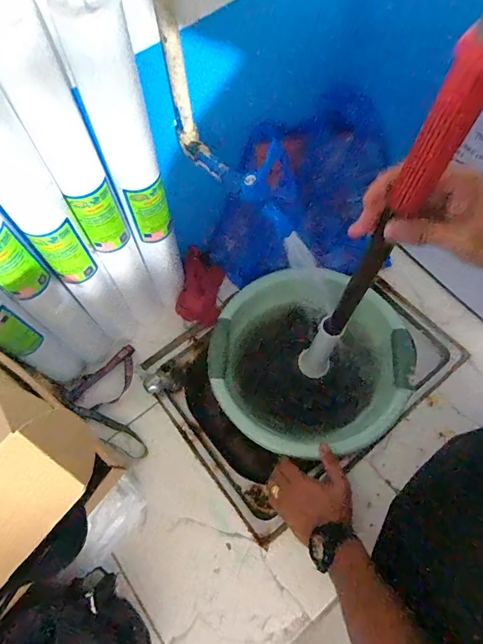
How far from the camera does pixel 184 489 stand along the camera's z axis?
0.622 meters

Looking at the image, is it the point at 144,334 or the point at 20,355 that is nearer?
the point at 20,355

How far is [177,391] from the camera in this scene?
0.705 m

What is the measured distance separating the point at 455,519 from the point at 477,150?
0.504m

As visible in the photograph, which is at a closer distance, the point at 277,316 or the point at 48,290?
the point at 48,290

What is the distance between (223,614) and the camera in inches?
21.88

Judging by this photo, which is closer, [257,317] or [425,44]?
[425,44]

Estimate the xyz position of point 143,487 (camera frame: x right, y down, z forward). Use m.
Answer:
(-0.158, 0.264, 0.615)

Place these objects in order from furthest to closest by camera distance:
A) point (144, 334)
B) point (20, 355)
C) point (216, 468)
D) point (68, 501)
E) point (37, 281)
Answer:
point (144, 334) > point (216, 468) > point (20, 355) > point (37, 281) > point (68, 501)

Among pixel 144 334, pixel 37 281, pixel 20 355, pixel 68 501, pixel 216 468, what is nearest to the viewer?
pixel 68 501

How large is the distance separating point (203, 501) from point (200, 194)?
0.516 metres

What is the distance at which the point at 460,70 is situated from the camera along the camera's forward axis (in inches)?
10.11

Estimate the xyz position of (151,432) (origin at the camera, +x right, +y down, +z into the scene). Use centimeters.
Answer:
(-15.4, 19.0, 66.2)

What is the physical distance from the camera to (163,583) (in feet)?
1.888

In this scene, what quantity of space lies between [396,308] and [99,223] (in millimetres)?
543

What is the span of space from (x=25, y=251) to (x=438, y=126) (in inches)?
17.23

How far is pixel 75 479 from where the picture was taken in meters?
0.290

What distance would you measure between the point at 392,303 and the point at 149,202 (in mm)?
484

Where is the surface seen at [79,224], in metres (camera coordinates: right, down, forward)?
(-0.206, -0.122, 0.490)

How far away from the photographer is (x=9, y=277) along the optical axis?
1.503 feet

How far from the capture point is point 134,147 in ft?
1.461

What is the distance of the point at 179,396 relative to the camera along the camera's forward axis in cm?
70.4

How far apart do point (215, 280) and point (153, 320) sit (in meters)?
0.143
